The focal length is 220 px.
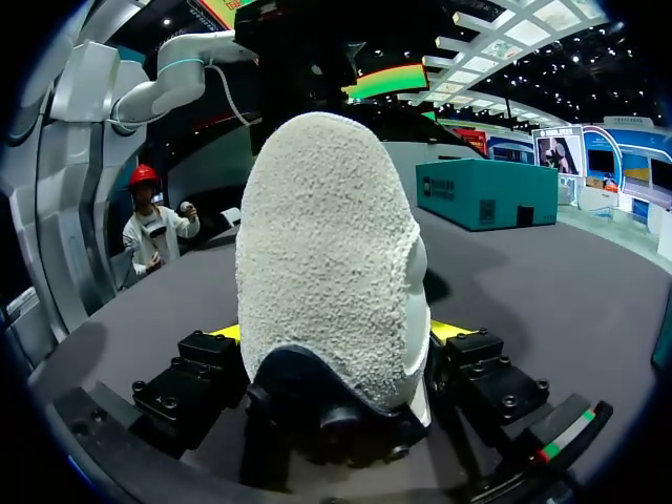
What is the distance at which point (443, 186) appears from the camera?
48.5 cm

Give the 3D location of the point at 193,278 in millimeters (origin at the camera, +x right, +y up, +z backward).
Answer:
(-222, -56, -287)

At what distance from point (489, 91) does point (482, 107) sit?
67.9cm

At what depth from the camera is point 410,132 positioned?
233.6 cm

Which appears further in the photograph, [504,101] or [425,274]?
[504,101]

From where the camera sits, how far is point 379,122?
2347 millimetres

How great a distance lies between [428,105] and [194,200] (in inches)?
253.07

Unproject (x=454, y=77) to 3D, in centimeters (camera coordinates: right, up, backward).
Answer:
(356.5, 507.8, -474.7)

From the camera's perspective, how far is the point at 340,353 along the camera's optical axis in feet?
0.166

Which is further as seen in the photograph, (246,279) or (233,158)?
(233,158)

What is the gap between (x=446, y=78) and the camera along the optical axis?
15.928 ft

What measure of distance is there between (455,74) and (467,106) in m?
1.131

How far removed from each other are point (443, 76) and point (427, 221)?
287.18 inches

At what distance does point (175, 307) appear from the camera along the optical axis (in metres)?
0.204

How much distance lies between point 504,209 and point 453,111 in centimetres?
693.2

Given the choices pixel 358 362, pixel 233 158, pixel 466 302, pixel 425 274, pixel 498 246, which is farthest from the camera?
pixel 233 158

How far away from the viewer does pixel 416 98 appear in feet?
17.822

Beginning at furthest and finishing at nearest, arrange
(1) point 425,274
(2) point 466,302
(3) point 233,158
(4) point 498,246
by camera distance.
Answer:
(3) point 233,158, (4) point 498,246, (1) point 425,274, (2) point 466,302

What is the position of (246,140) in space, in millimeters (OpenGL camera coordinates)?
(-1124, 1247, -2355)

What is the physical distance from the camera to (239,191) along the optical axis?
8.195ft

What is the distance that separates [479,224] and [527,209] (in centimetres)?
14.7

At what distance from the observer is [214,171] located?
2452mm
